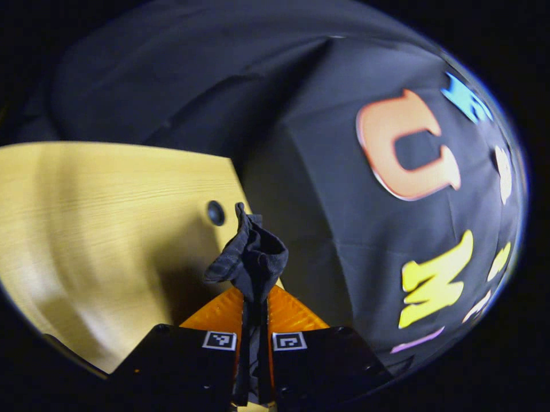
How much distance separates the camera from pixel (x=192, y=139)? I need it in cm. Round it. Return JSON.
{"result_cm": 50}
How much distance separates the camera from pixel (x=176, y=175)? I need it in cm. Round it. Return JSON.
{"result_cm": 27}
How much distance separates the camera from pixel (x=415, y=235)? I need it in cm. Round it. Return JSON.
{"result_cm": 34}
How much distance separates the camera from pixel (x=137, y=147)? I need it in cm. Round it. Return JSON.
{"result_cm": 20}
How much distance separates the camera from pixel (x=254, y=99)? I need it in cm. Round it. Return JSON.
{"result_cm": 42}
